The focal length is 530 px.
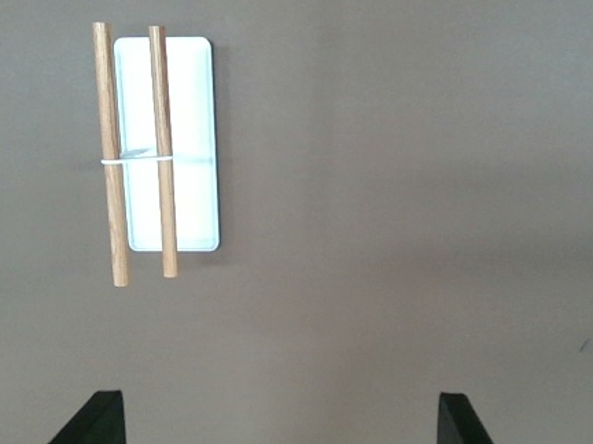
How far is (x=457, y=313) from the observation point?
2.102ft

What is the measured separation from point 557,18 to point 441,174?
210 mm

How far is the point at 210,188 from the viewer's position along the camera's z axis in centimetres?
61.7

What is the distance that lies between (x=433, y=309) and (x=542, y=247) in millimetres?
149

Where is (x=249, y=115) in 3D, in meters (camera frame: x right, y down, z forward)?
(-0.053, -0.120, 0.604)

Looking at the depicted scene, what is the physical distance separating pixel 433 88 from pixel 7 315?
58.0 cm

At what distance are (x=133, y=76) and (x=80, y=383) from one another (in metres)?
0.387

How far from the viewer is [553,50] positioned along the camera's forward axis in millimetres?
576

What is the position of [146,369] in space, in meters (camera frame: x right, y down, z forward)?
(-0.188, 0.185, 0.672)

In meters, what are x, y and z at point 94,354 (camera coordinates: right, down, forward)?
(-0.253, 0.166, 0.671)

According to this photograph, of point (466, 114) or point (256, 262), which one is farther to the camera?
point (256, 262)

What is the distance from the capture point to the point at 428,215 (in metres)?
0.619

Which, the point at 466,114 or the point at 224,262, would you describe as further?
the point at 224,262

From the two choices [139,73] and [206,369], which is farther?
[206,369]

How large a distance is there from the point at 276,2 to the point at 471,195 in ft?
1.012

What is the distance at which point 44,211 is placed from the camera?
63.7cm

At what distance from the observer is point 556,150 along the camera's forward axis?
23.51 inches

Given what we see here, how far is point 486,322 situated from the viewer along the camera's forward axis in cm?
64.2

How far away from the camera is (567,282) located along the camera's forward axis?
24.71 inches

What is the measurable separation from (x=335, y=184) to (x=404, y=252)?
116mm

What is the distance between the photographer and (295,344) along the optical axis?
2.155ft
